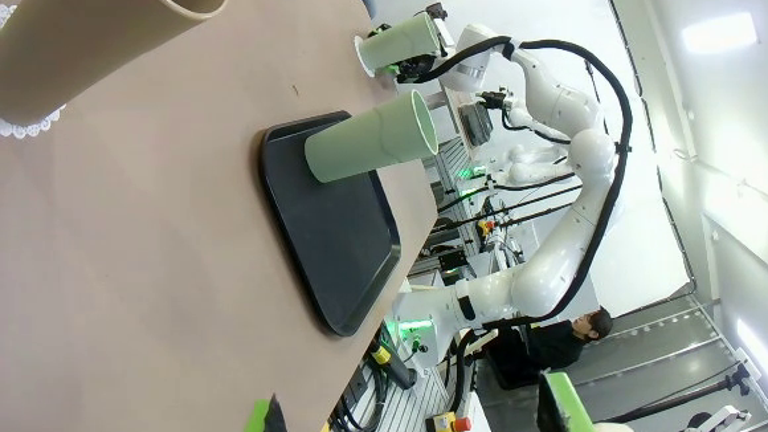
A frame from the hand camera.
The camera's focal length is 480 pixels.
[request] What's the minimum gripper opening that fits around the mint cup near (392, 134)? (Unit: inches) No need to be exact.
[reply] Looks like 3 inches.
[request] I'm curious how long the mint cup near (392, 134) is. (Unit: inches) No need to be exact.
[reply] It's 7 inches long.
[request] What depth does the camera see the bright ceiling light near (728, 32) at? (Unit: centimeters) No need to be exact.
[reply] The depth is 249 centimeters.
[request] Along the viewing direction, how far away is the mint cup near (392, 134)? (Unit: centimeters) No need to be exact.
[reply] Estimated at 55 centimeters.
